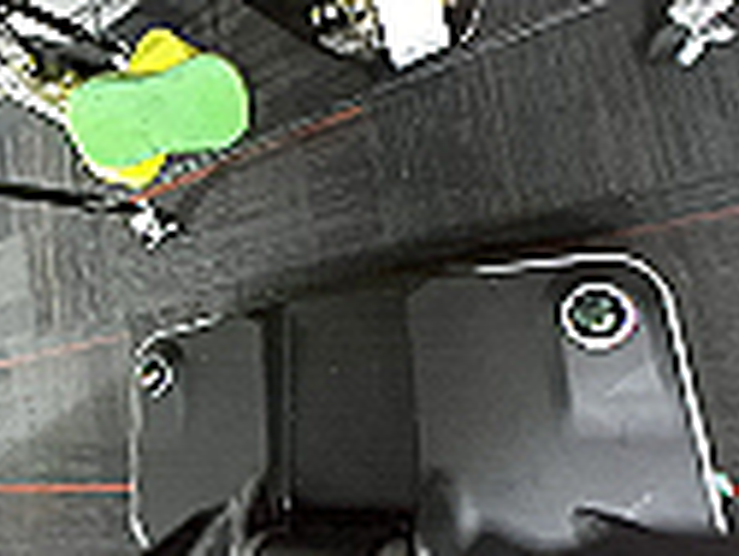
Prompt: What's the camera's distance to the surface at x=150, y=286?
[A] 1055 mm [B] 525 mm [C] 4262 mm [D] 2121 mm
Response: [A] 1055 mm

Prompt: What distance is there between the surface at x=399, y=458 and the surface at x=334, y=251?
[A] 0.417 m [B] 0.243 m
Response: [A] 0.417 m

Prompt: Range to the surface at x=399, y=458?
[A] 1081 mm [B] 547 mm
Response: [B] 547 mm

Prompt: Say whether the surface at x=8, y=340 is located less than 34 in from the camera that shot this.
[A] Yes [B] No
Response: [B] No

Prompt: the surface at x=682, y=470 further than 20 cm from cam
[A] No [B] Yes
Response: [B] Yes

